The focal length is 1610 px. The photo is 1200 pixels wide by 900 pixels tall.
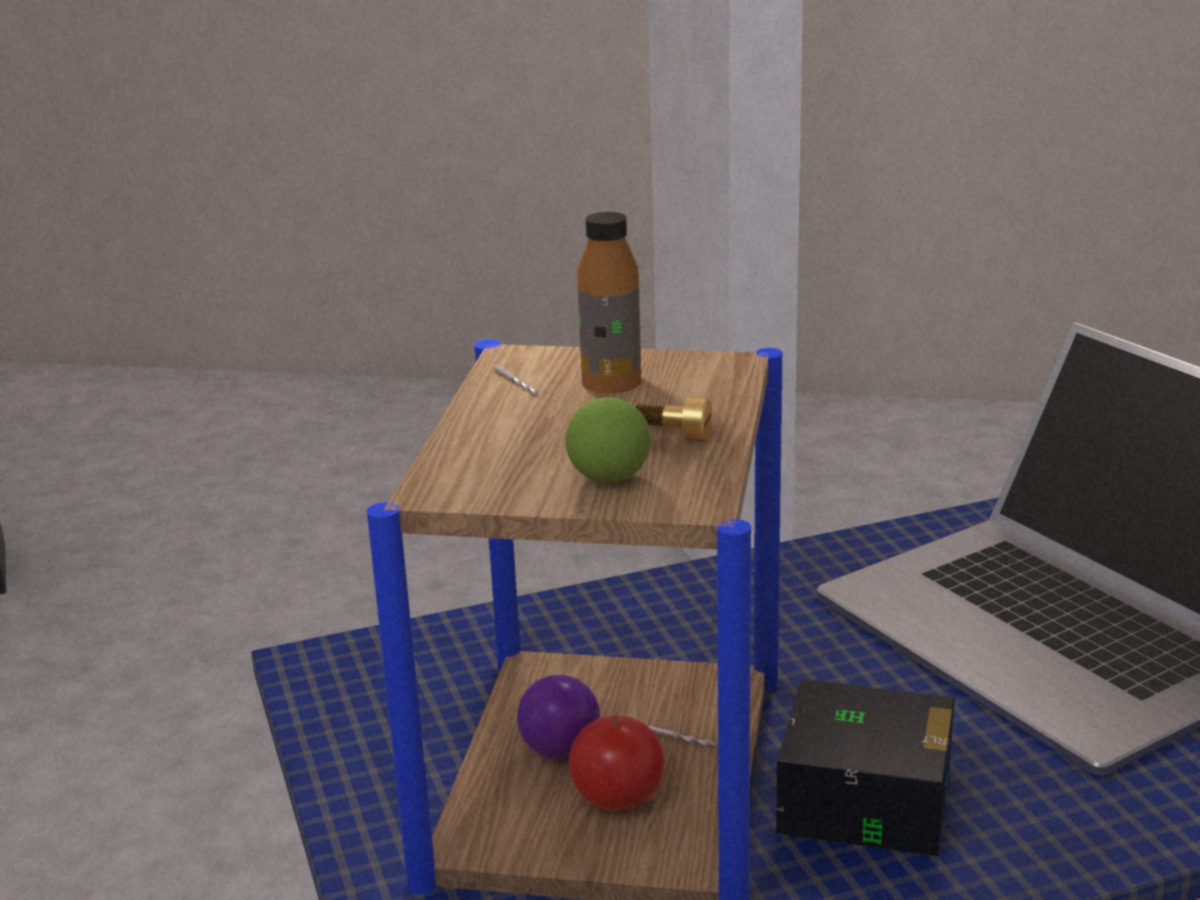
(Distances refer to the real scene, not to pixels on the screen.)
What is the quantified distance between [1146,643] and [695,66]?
159.8 centimetres

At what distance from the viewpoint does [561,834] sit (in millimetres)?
1196

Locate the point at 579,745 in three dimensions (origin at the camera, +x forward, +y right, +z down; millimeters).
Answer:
(1203, -15, 221)

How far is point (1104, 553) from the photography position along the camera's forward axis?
1.524 meters

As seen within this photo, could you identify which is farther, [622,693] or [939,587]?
[939,587]

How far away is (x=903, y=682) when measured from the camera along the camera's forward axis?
1.393m

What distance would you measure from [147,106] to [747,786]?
10.772ft

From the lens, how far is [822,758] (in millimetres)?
1186

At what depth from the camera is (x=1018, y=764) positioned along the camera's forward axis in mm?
1282

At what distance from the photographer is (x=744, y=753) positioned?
3.508 ft

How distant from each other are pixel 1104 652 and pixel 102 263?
3.311 metres

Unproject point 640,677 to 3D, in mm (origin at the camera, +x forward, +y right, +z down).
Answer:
(1384, 35, 196)

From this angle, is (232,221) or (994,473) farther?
(232,221)

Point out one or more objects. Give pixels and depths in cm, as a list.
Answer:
- bottle [609,307]: 117.6 cm
- laptop [1070,566]: 154.1 cm

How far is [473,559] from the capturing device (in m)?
3.242

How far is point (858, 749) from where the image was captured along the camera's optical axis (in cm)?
119.4

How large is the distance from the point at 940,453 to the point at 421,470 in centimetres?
266.8

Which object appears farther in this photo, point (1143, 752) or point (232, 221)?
point (232, 221)
